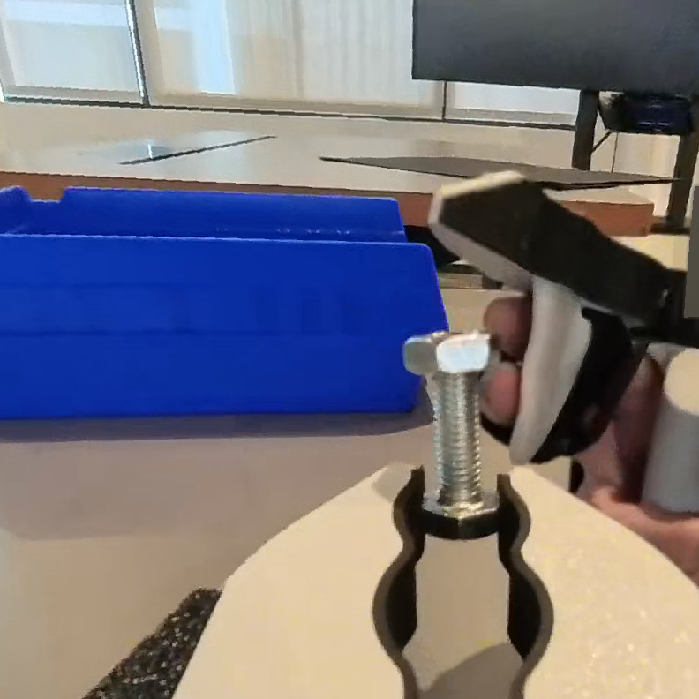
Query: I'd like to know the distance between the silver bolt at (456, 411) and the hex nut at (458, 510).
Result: roughly 1.7 cm
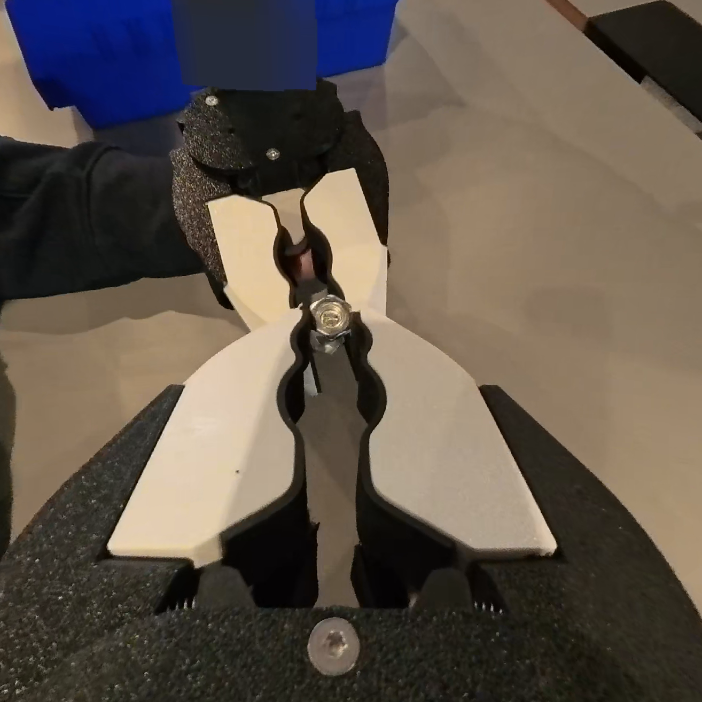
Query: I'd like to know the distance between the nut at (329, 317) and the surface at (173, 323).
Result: roughly 17.2 cm
